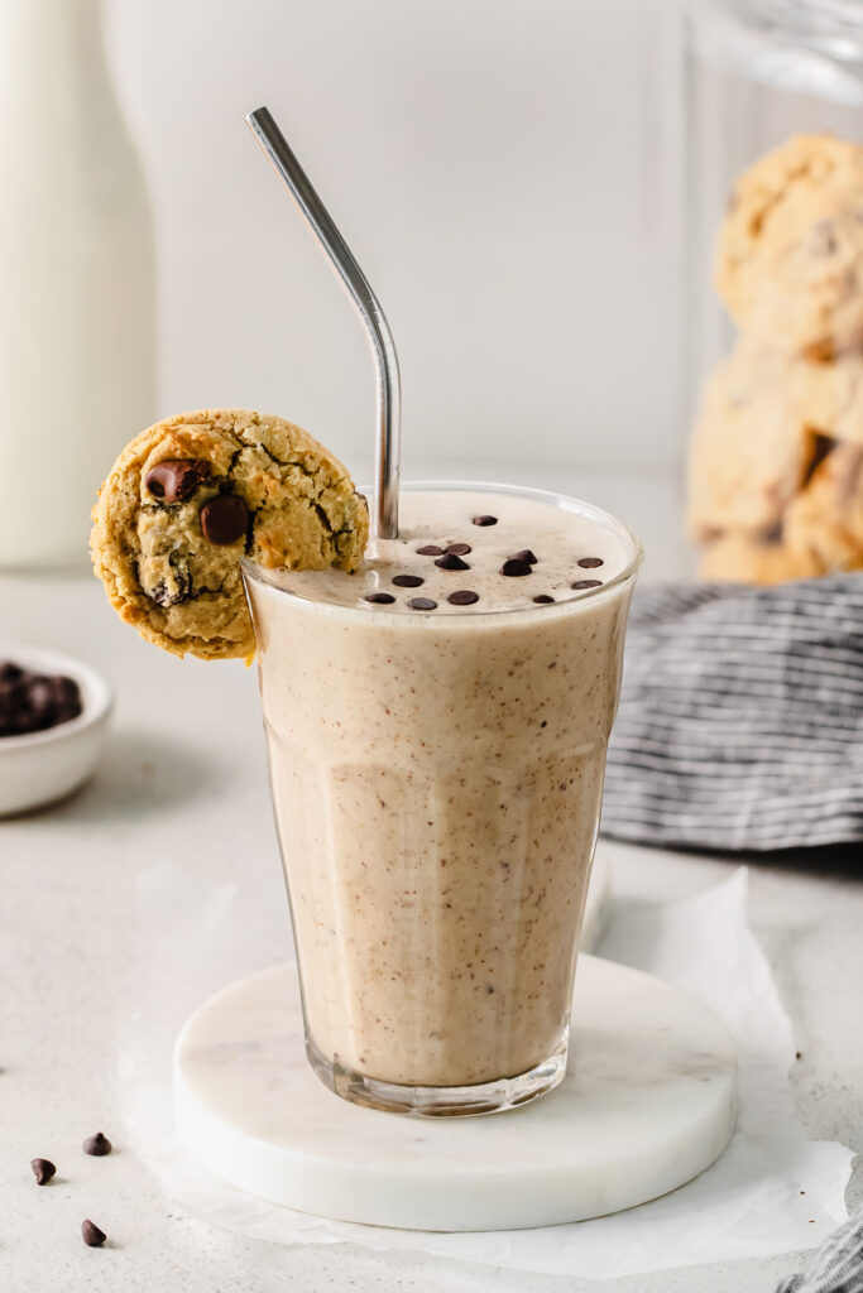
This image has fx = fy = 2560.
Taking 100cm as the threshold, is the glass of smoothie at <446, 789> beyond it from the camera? No.
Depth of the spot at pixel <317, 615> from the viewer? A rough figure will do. About 55cm.
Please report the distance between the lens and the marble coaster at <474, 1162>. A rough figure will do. About 57cm.
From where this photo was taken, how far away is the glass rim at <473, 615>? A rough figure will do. About 54cm.
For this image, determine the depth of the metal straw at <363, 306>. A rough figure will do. About 57cm.
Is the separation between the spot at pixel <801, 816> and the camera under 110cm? Yes.
